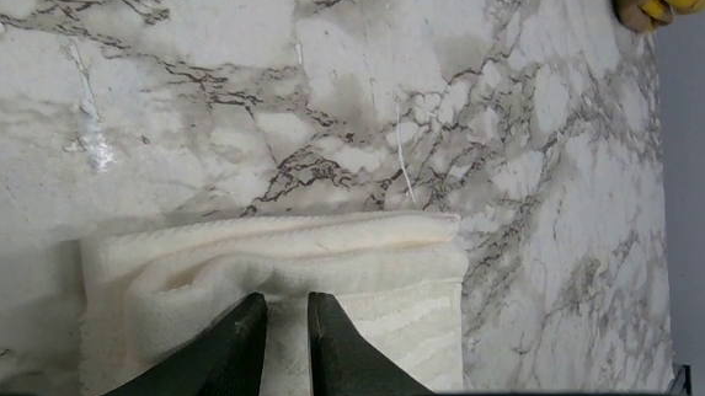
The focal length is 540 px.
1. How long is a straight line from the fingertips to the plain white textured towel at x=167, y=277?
0.035 m
